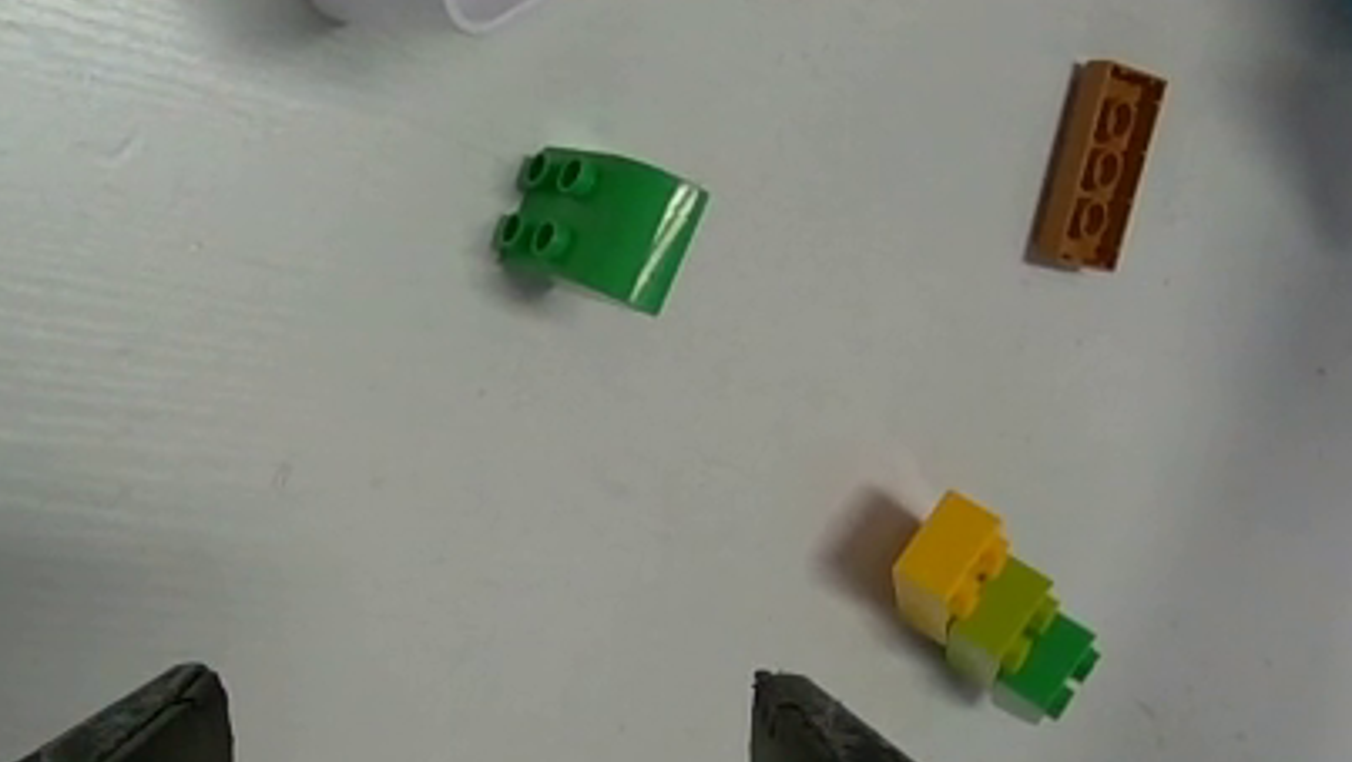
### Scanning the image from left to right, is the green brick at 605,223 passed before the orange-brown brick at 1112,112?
yes

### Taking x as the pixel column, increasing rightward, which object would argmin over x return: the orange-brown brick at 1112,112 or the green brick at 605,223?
the green brick

